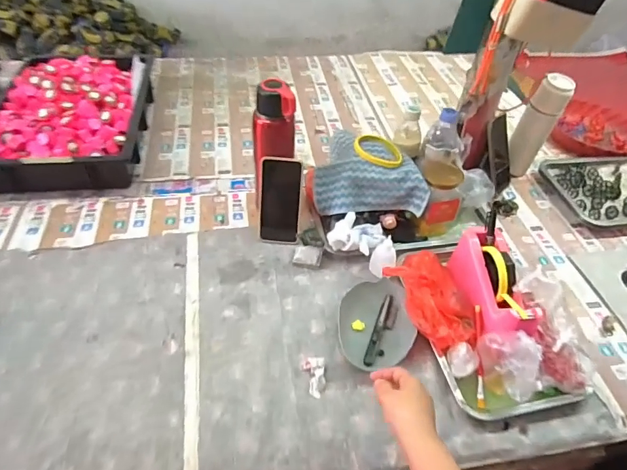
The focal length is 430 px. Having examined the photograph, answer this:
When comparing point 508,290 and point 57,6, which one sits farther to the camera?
point 57,6

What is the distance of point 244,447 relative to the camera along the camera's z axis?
55.8cm

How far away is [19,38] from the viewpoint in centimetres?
179.0

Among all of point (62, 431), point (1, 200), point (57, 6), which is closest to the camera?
point (62, 431)

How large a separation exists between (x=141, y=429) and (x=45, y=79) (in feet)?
2.640

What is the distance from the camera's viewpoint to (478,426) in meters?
0.594

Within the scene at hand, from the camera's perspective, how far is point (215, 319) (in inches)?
26.99

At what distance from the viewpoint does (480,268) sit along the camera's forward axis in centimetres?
68.0

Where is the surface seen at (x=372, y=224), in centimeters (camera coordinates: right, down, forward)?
(10.9, -2.0, 80.3)

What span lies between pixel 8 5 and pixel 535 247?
2192mm

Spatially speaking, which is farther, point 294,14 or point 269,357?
point 294,14

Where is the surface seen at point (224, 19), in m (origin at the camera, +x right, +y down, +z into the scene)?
(-0.491, -1.192, 2.373)

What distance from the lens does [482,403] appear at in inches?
23.85

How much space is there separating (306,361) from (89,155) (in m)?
0.581

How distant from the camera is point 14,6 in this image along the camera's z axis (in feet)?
5.902

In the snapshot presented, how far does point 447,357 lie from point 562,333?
0.532 ft

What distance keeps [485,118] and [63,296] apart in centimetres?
83.1

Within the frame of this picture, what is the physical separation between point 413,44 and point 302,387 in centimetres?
214.0

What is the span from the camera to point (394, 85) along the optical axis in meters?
1.224

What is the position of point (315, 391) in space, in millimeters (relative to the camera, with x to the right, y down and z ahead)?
(2, 223, 612)

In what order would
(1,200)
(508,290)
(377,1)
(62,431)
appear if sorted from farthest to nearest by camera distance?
(377,1)
(1,200)
(508,290)
(62,431)

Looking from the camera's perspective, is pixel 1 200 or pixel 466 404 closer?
pixel 466 404

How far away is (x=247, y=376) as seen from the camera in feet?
2.051
